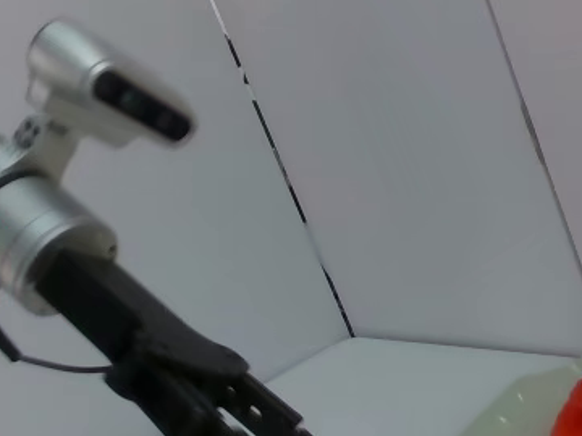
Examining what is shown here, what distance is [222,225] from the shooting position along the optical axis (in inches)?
41.20

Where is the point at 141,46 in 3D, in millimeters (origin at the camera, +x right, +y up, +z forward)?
(-149, 172, 1012)

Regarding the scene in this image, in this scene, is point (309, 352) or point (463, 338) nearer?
point (463, 338)

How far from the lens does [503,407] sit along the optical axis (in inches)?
23.35

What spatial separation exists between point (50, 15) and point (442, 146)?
0.408m

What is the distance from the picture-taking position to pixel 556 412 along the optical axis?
0.584 metres

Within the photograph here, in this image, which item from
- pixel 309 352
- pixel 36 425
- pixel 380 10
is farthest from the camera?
pixel 309 352

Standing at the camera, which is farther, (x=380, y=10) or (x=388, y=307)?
(x=388, y=307)

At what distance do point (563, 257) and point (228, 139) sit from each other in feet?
1.396

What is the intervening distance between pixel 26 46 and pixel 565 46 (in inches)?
20.91

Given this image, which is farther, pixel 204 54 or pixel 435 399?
pixel 204 54

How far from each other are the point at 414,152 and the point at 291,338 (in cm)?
31.5

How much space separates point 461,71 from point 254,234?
37.3 centimetres

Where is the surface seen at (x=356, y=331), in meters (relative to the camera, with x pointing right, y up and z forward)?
(0.074, -0.129, 1.098)

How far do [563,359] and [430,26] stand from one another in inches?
11.45

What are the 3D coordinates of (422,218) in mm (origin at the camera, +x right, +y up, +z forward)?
(120, 0, 889)

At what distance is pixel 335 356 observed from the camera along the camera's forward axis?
3.464 ft

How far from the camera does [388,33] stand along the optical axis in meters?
0.816

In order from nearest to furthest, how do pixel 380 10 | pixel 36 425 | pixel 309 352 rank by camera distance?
pixel 380 10 < pixel 36 425 < pixel 309 352

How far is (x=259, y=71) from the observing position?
1029 millimetres

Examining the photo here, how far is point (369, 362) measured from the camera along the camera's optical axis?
99.0 centimetres

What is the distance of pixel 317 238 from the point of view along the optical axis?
107.6 cm

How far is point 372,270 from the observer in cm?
100.8
